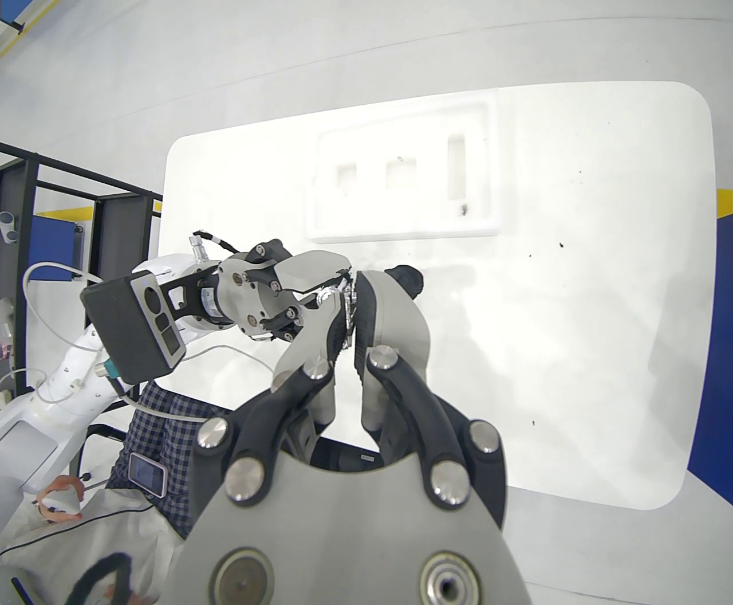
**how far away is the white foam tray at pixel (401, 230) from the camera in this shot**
42.1cm

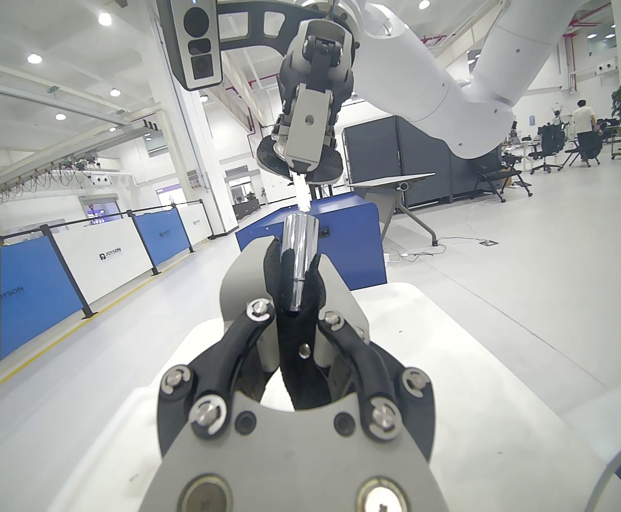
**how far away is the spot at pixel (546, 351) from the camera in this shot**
94.8cm

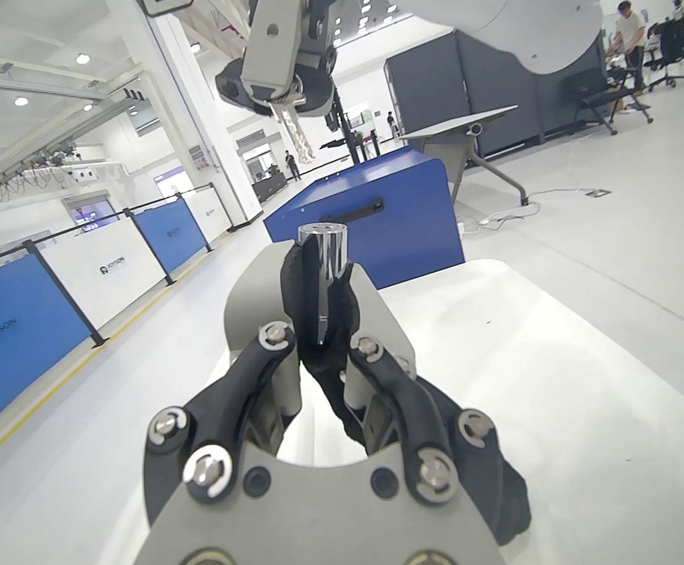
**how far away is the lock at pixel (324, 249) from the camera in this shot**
12.1cm

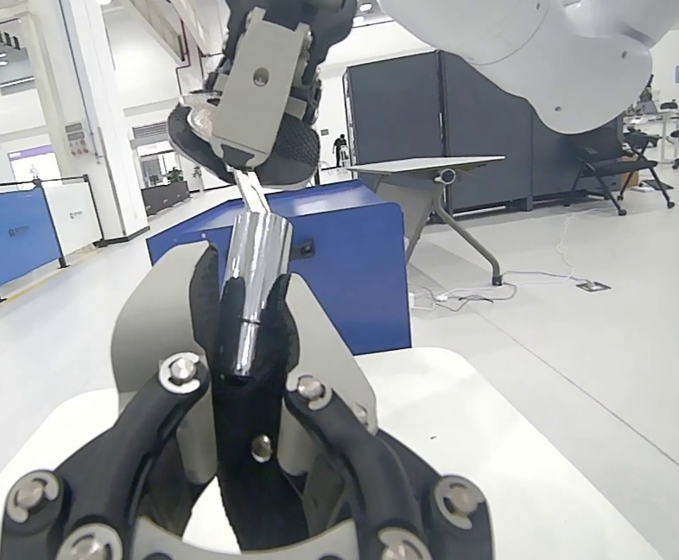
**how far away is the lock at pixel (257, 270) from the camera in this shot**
12.0cm

